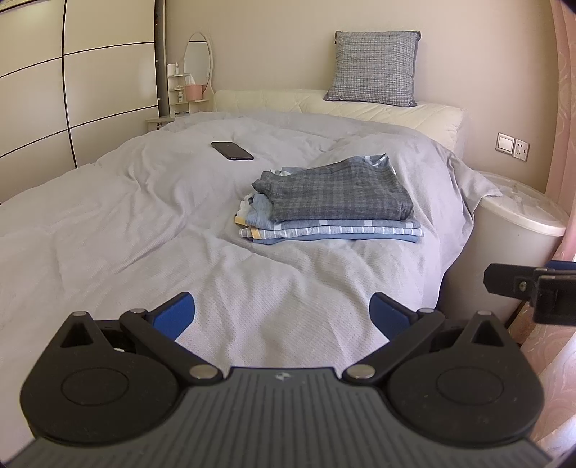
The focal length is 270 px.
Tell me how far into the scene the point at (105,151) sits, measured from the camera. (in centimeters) 211.8 cm.
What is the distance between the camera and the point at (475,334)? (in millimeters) 68 mm.
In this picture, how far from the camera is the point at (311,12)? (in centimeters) 122.0 cm.
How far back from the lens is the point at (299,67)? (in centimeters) 144.1 cm.
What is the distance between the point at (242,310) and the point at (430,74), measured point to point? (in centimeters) 133.3 cm.
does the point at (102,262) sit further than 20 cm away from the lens Yes.
